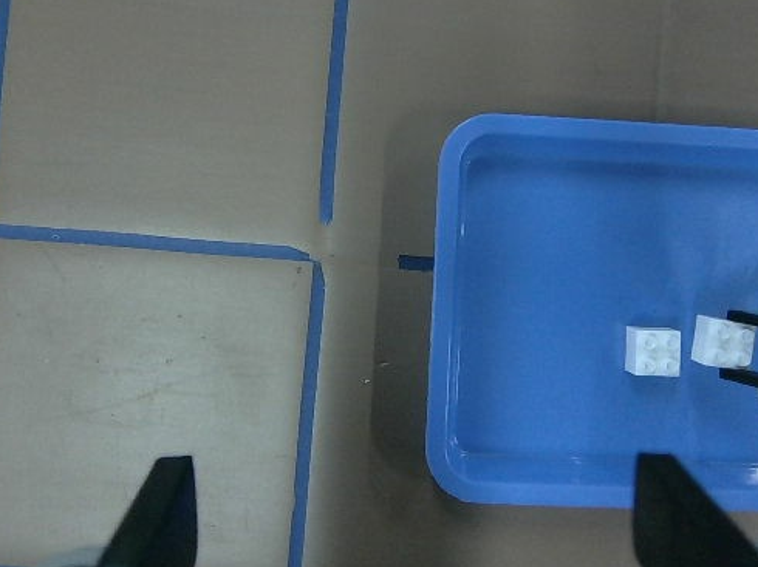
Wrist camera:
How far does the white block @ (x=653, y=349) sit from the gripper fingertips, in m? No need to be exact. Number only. 0.40
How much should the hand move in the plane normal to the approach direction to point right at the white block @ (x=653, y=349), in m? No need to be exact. right 0.19; down 0.08
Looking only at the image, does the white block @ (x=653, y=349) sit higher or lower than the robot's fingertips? higher
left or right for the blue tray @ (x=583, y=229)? right
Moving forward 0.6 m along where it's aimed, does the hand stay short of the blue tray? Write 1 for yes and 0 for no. 0
